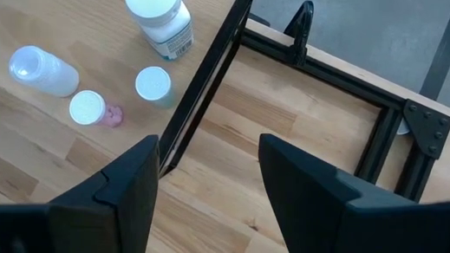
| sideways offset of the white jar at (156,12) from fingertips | Left by 3.3 centimeters. |
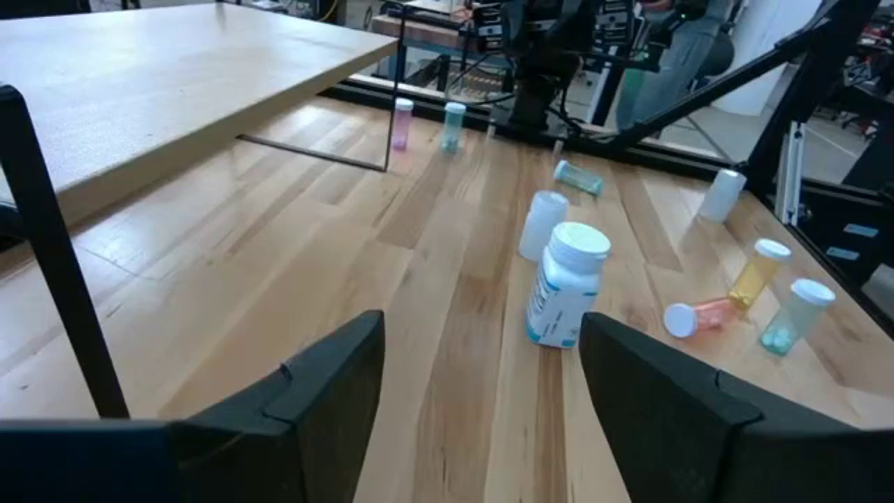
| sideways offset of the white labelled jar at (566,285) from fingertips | Right by 6.6 centimeters. |
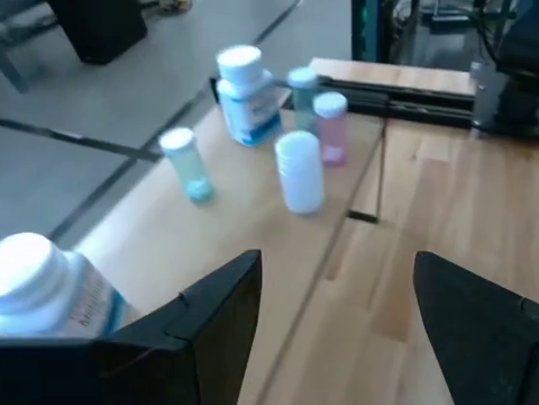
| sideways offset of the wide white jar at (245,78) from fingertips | Left by 7.1 centimeters. |
